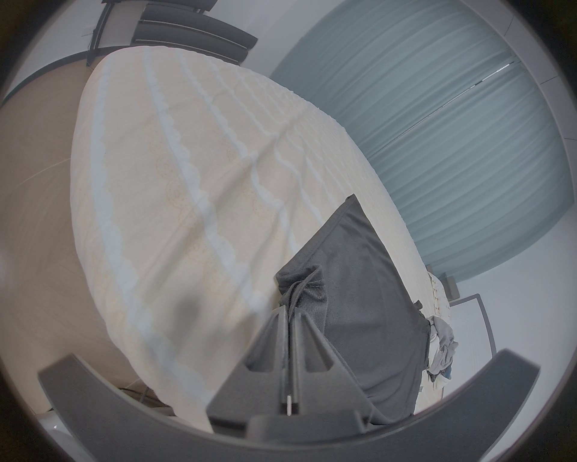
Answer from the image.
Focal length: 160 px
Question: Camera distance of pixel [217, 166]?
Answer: 14.6 cm

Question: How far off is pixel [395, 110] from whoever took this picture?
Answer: 101.9 cm

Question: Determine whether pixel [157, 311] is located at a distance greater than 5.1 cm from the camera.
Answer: Yes

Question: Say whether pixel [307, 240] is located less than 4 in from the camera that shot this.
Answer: No

